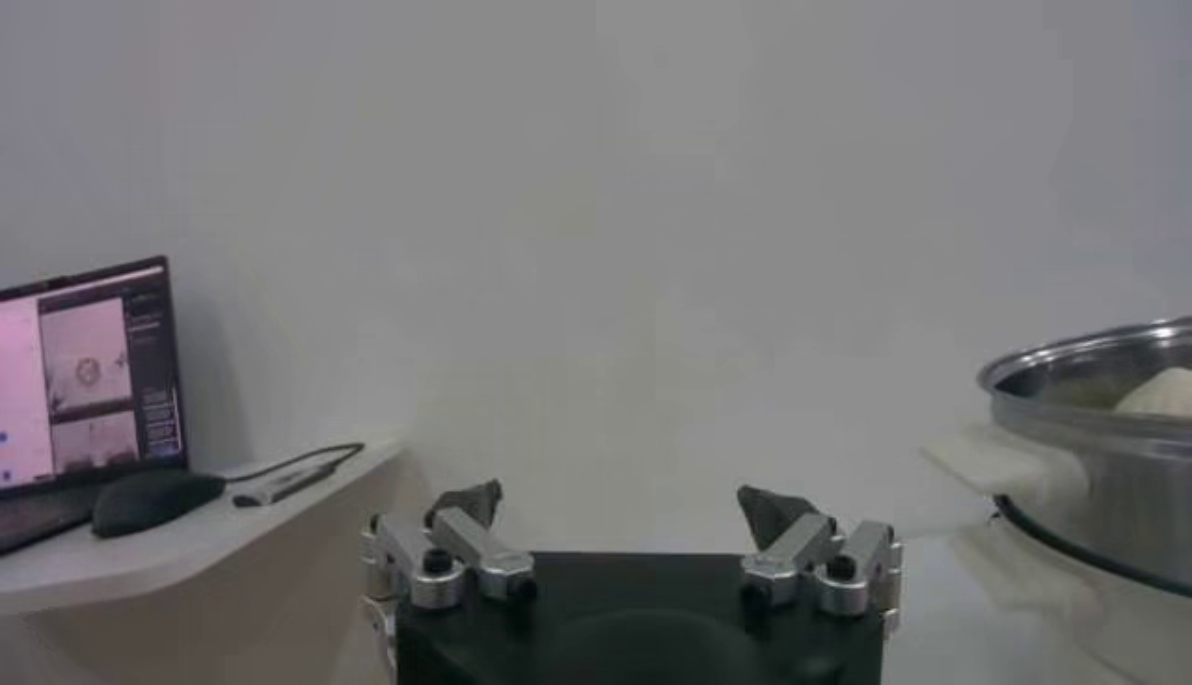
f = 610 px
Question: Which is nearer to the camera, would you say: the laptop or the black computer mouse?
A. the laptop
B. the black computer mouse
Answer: B

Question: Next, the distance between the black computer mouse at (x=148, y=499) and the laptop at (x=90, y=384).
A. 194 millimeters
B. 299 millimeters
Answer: B

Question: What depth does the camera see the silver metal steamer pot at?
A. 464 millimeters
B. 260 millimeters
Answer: B

